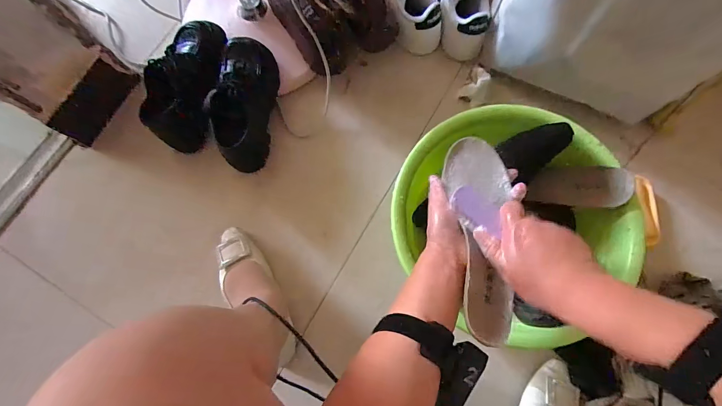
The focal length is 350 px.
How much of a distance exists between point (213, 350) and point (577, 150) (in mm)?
560

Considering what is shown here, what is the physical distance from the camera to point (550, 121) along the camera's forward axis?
0.528 meters

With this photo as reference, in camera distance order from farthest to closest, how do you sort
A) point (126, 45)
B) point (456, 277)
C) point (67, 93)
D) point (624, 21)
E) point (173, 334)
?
point (126, 45) → point (67, 93) → point (624, 21) → point (456, 277) → point (173, 334)

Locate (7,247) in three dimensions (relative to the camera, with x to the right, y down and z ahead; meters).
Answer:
(-0.631, 0.079, 0.621)

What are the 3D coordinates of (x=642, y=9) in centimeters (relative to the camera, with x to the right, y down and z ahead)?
(36.4, -25.1, 44.9)

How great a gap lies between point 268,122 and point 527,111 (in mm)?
470

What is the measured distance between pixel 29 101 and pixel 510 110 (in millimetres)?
820

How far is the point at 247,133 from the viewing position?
2.151 feet

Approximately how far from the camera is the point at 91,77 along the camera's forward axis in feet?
2.192

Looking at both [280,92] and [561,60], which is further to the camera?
[280,92]

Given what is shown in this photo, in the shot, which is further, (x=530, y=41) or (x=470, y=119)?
(x=530, y=41)

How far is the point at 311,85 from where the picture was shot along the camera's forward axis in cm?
72.3

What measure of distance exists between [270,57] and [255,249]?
37.7 cm

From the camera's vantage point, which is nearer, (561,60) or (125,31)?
(561,60)

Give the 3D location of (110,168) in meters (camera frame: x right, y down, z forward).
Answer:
(-0.629, -0.087, 0.872)

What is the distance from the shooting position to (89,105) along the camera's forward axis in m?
0.681

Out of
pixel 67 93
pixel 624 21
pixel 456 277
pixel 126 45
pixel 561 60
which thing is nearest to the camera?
pixel 456 277

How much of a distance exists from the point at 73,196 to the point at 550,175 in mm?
977

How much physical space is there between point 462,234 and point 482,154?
124 millimetres

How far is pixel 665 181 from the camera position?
0.692 m

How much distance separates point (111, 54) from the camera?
27.85 inches

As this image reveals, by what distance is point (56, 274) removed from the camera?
756 millimetres

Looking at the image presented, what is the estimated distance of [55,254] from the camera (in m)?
0.742
